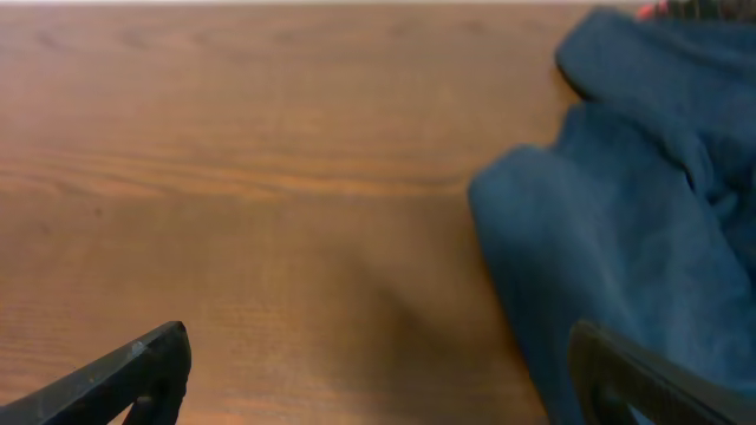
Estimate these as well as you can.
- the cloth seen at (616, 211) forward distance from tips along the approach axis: 8 inches.
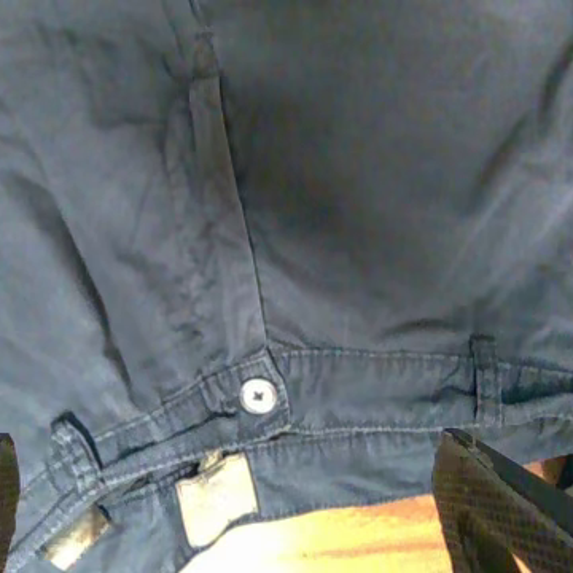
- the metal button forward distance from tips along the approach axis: 5 inches.
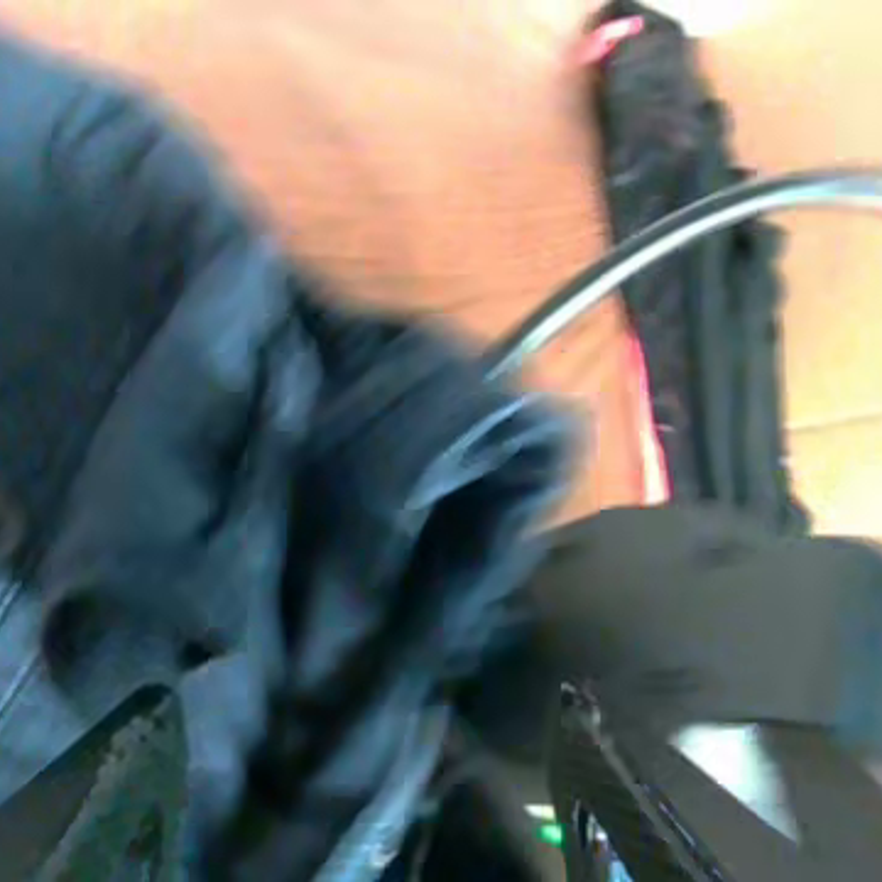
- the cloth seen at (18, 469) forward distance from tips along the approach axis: 6 inches.
